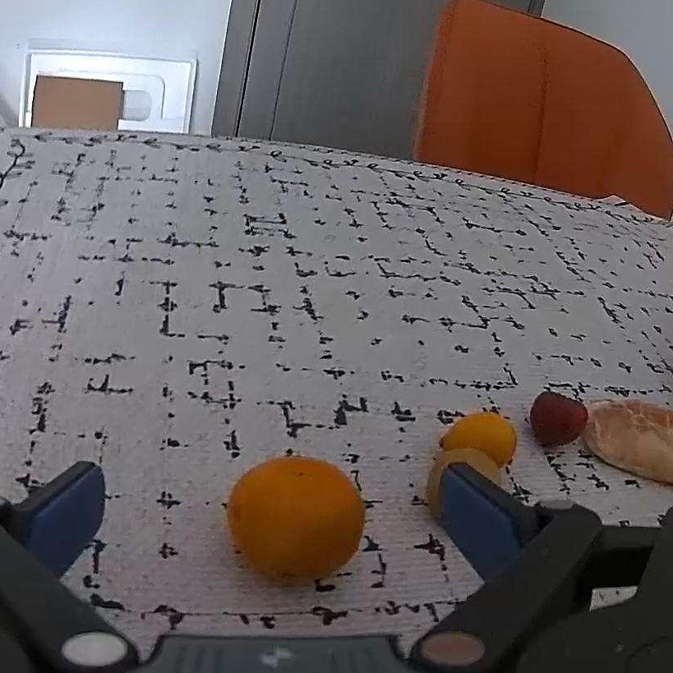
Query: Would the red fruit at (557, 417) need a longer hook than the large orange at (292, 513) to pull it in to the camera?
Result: Yes
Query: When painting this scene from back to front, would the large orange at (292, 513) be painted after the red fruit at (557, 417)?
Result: Yes
